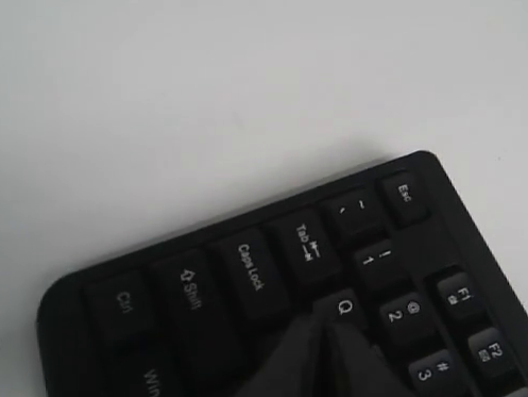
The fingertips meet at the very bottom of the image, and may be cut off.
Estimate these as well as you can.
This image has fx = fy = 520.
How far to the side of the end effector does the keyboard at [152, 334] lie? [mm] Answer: left 48
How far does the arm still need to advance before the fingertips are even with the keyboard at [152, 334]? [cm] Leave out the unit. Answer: 3.1
